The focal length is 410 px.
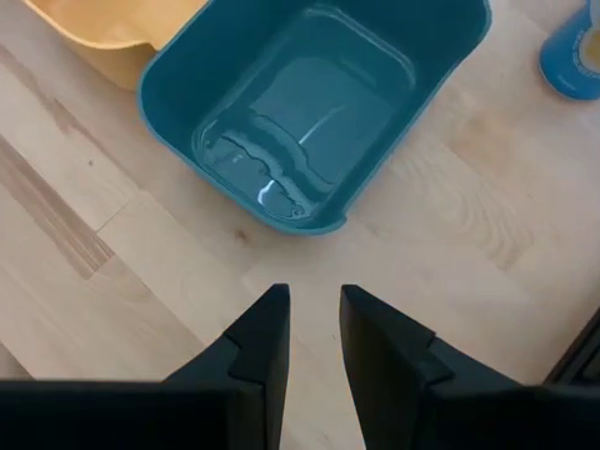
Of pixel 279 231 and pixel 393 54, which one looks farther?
pixel 393 54

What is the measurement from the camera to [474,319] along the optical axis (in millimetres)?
296

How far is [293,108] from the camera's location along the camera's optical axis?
12.30 inches

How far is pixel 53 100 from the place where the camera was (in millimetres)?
297

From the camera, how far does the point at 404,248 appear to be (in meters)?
0.302

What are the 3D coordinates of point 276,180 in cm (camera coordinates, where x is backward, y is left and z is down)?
(-29.9, 1.7, -3.3)

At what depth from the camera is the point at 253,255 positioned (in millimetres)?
289

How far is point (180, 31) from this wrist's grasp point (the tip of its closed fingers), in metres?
0.192

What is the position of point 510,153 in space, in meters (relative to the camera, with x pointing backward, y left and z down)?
(-0.326, -0.165, -0.056)

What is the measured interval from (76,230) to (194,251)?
8.5 centimetres

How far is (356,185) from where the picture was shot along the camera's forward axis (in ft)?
0.888

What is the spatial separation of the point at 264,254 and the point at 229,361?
227mm

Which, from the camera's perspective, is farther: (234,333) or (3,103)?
(3,103)

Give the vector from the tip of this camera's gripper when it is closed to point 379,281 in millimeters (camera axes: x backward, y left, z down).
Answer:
(-185, -52, 21)

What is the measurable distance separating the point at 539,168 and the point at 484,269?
0.095 m

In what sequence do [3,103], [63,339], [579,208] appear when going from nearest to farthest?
1. [63,339]
2. [3,103]
3. [579,208]

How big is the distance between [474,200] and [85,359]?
30.2 centimetres

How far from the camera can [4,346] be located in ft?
0.847

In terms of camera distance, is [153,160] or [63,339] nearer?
[63,339]

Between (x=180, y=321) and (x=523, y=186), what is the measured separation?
0.276m

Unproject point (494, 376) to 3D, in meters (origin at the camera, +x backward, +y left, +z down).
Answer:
(-0.062, -0.029, 0.023)

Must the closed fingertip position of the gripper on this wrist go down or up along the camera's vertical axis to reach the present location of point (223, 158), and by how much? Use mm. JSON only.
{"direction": "up", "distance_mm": 69}

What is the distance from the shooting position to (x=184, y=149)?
27.0 cm

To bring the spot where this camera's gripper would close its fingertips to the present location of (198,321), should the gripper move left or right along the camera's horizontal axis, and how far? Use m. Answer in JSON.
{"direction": "left", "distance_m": 0.075}

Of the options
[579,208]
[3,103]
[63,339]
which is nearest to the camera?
[63,339]

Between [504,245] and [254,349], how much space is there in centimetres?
29.0

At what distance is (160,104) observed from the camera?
24.0 cm
